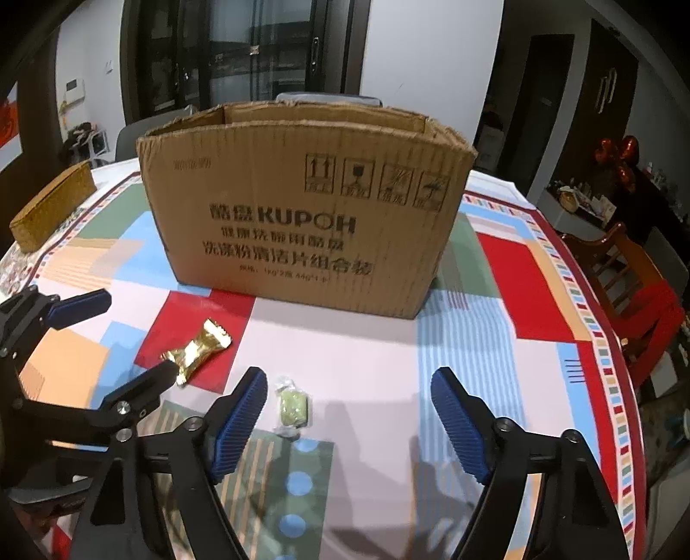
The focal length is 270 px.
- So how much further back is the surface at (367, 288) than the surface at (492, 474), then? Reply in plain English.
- Subtracting the depth of the surface at (492, 474) from that of the surface at (367, 288) gives 0.149 m.
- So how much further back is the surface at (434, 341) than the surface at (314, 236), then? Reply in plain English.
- Subtracting the depth of the surface at (314, 236) from that of the surface at (434, 341) gives 0.047 m.
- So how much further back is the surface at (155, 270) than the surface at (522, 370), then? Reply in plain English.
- Subtracting the depth of the surface at (522, 370) from that of the surface at (155, 270) gives 0.038 m.
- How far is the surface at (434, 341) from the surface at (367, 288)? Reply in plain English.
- The Euclidean distance from the surface at (434, 341) to the surface at (367, 288) measures 0.076 m.
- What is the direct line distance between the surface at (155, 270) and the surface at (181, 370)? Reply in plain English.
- The surface at (155, 270) and the surface at (181, 370) sit about 0.143 m from each other.
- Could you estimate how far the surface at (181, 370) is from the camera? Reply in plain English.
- The image puts the surface at (181, 370) at a depth of 0.170 m.
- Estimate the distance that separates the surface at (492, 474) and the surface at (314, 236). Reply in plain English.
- The direct distance between the surface at (492, 474) and the surface at (314, 236) works out to 0.160 m.
